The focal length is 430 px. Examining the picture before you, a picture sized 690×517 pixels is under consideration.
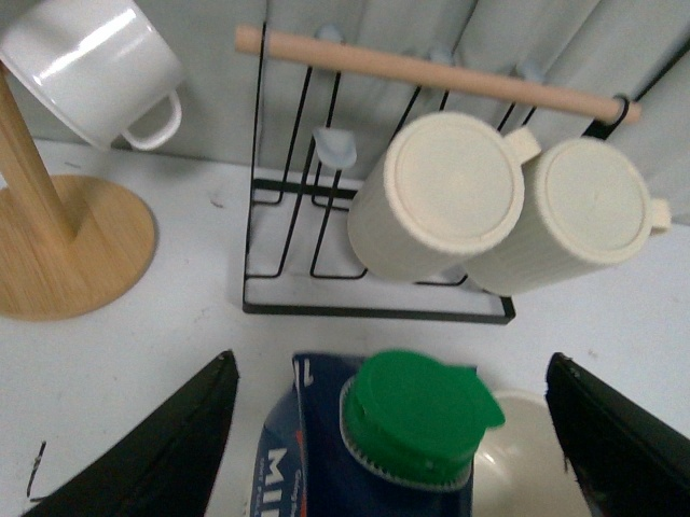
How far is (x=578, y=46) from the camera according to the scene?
0.293m

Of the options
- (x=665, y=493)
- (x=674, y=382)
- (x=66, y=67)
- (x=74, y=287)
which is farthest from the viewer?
(x=674, y=382)

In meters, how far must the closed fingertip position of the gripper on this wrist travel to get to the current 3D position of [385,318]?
0.244

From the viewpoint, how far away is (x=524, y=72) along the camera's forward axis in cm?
29.8

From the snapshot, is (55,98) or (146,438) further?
(55,98)

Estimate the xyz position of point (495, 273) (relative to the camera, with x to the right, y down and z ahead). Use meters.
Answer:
(0.095, 0.005, 0.274)

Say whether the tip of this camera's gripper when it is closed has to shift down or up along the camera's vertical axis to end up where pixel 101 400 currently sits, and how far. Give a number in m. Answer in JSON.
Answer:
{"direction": "down", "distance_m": 0.060}

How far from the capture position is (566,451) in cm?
9.1

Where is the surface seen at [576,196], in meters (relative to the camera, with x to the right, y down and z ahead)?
(0.121, -0.036, 0.225)

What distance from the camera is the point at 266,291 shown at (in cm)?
32.7

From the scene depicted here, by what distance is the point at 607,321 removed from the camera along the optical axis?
1.308 feet

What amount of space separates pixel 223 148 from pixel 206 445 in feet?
1.077

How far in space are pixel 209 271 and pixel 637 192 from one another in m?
0.285

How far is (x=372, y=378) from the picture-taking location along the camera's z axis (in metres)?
0.093

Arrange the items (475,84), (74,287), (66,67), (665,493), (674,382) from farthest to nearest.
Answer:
(674,382), (74,287), (475,84), (66,67), (665,493)

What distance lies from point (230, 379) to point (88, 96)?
192mm

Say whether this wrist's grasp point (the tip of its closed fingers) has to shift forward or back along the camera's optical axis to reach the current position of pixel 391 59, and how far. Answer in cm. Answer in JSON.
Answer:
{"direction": "forward", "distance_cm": 12.6}

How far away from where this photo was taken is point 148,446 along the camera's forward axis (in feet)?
0.226

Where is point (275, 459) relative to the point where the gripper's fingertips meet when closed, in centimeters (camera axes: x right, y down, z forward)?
(-3.4, 4.7, 4.9)

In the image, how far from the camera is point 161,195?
35.8 centimetres

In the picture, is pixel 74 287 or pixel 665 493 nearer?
pixel 665 493

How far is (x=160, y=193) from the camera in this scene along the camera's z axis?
1.177ft

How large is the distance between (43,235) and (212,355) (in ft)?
0.450

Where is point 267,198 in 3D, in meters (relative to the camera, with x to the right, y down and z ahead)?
(-0.068, -0.059, 0.380)

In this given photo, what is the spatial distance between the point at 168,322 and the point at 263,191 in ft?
0.476

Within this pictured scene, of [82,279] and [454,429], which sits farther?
[82,279]

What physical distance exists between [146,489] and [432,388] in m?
0.058
